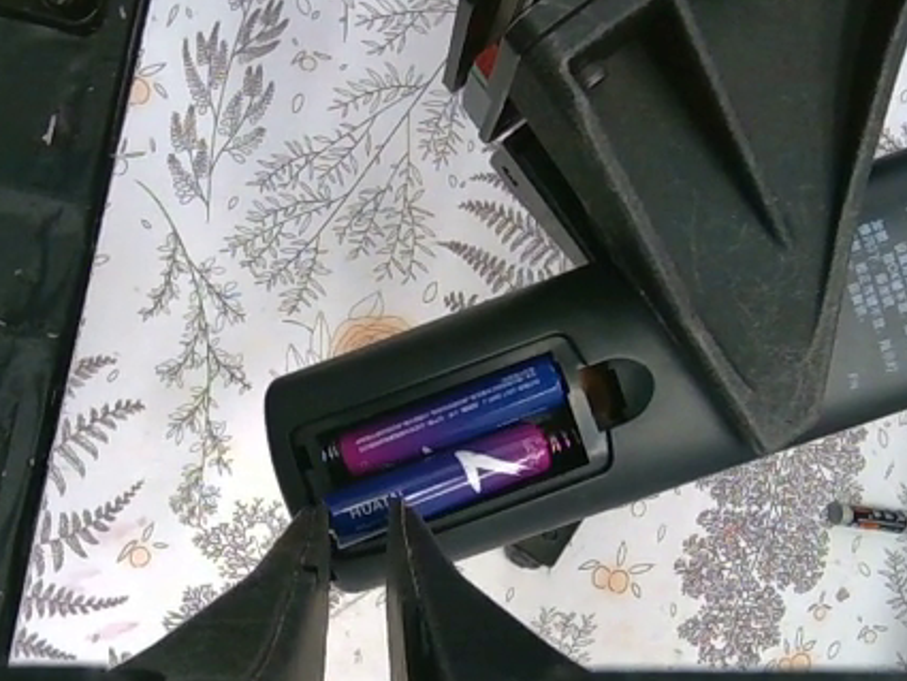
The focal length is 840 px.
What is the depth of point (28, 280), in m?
0.31
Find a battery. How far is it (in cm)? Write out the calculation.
Pixel: (489, 402)
Edges: (329, 462), (561, 377)
Size in the image = √((561 − 329)² + (462 − 377)²) = 247 px
True size ≈ 4.6 cm
Distance from the camera = focal length × true size / size in the image = 840 × 4.6 / 247 = 15.6 cm
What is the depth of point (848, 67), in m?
0.14
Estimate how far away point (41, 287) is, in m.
0.31
